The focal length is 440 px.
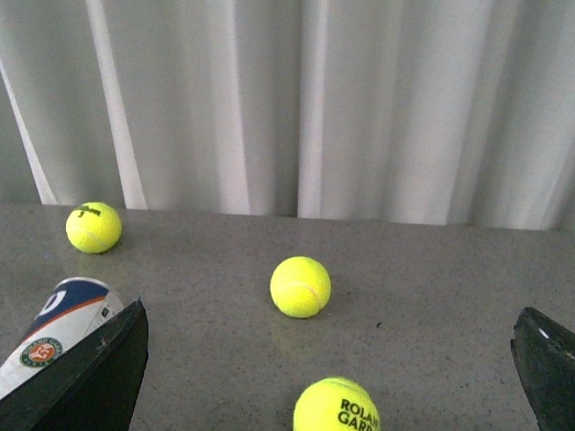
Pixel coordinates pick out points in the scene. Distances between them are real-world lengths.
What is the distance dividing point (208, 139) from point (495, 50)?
409 mm

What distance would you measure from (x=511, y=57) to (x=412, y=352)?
40.7cm

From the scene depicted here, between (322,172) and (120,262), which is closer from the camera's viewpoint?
(120,262)

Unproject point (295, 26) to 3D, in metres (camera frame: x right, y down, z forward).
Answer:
(0.010, -0.245, 0.568)

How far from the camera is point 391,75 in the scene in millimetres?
588

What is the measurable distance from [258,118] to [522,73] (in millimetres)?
361

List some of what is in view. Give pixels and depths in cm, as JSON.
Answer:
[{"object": "can", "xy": [44, 344], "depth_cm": 34.3}]

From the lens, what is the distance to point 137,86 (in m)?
0.595

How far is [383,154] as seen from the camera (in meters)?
0.656

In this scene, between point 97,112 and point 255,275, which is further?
point 97,112

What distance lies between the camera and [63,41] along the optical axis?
591 mm

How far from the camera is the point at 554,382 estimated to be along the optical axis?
3.36 inches

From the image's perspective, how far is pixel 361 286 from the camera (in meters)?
0.547

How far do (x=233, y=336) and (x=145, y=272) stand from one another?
0.169 meters

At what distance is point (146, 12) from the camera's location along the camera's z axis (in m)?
0.554

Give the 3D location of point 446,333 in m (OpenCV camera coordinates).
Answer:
(0.174, 0.130, 0.477)

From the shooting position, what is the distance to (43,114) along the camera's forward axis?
62.9 cm

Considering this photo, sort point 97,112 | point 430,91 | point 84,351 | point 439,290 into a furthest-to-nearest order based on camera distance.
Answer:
point 97,112
point 430,91
point 439,290
point 84,351
